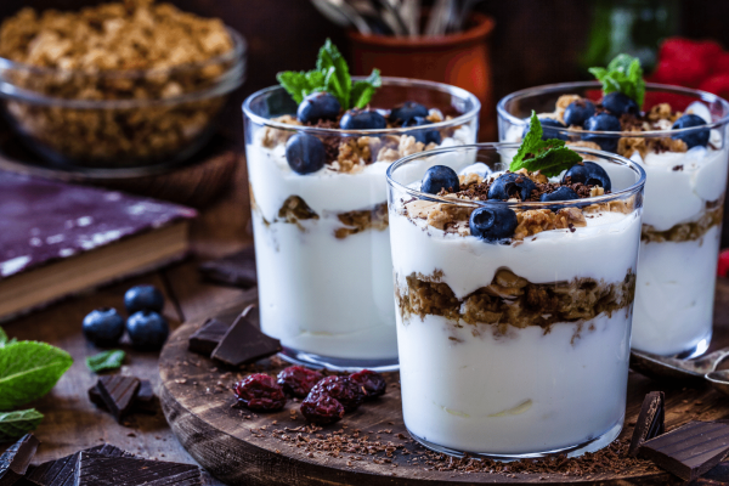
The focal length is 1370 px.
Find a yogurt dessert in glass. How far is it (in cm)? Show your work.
Position in the image: (514, 299)
Edge pixels: (507, 143), (519, 455)
Span in pixels = √((519 - 507)² + (455 - 143)²) = 312 px
Actual span ≈ 9.5 cm
Depth = focal length × actual span / span in pixels = 1370 × 9.5 / 312 = 41.7 cm
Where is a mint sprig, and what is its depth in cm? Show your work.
Position in the image: (331, 80)
Edge pixels: (278, 73), (379, 86)
Span in pixels = √((379 - 278)² + (86 - 73)²) = 102 px
Actual span ≈ 3.8 cm
Depth = focal length × actual span / span in pixels = 1370 × 3.8 / 102 = 51.0 cm
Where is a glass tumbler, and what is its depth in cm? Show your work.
Position in the image: (335, 221)
Edge pixels: (301, 362), (384, 78)
Span in pixels = √((384 - 301)² + (362 - 78)²) = 296 px
Actual span ≈ 10.6 cm
Depth = focal length × actual span / span in pixels = 1370 × 10.6 / 296 = 49.1 cm
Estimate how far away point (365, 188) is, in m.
0.47
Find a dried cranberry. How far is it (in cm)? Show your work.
Position in the image: (340, 391)
Edge pixels: (317, 383), (362, 400)
Span in pixels = √((362 - 317)² + (400 - 383)²) = 48 px
Actual span ≈ 1.6 cm
Depth = focal length × actual span / span in pixels = 1370 × 1.6 / 48 = 45.7 cm
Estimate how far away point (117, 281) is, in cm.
61.2
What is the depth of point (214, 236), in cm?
68.1
